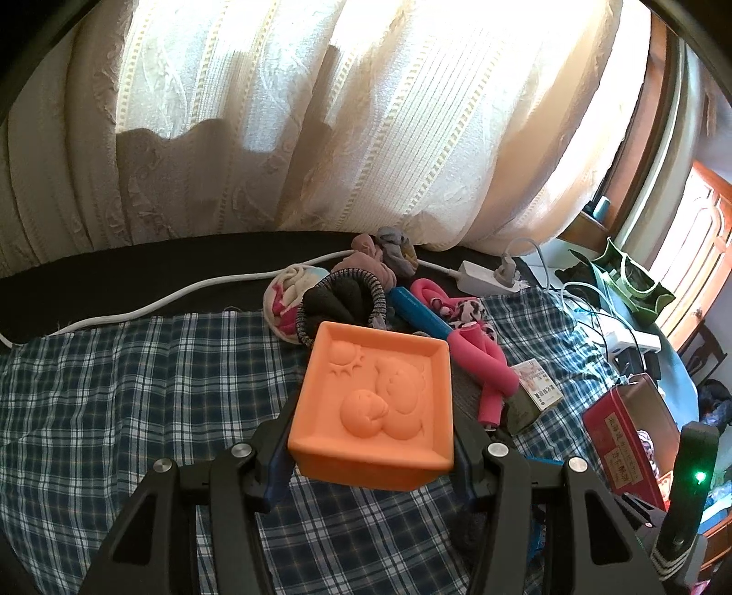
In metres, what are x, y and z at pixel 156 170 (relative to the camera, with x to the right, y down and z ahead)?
(-0.247, -0.174, 0.219)

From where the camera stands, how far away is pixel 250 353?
218mm

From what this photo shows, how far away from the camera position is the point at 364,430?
8.4cm

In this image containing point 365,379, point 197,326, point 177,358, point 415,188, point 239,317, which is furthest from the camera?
point 415,188

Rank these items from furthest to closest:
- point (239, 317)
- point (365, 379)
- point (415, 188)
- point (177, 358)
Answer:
1. point (415, 188)
2. point (239, 317)
3. point (177, 358)
4. point (365, 379)

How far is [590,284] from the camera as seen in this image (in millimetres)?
601

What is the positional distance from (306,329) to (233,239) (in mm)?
248

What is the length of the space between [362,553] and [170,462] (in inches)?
5.16

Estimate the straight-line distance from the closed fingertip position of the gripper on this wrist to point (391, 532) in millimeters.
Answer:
102

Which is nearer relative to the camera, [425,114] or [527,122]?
[425,114]

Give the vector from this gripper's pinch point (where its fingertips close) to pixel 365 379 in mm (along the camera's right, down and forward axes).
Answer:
(-1, -14, -32)

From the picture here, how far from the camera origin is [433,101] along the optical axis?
0.698 feet

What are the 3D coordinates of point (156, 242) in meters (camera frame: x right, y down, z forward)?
(-0.287, -0.105, 0.287)

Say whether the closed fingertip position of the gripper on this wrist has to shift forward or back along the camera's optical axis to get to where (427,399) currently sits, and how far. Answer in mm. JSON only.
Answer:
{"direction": "back", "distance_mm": 35}

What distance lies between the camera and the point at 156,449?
0.132 metres

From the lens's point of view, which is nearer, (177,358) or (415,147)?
(177,358)

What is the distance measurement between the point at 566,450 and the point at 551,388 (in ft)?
0.267

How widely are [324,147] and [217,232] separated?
17.9cm

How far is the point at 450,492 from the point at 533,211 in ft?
1.565

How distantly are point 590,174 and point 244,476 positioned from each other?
0.618 meters

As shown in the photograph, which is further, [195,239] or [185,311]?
[195,239]

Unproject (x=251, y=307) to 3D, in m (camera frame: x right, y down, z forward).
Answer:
(-0.113, -0.013, 0.253)

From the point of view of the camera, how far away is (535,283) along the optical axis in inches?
18.59

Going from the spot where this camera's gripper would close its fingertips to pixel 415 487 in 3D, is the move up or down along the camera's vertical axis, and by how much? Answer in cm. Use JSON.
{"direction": "down", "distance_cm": 3.0}

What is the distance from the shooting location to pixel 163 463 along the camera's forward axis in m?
0.061

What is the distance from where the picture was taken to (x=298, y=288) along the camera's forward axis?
0.731ft

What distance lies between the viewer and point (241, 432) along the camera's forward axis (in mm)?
167
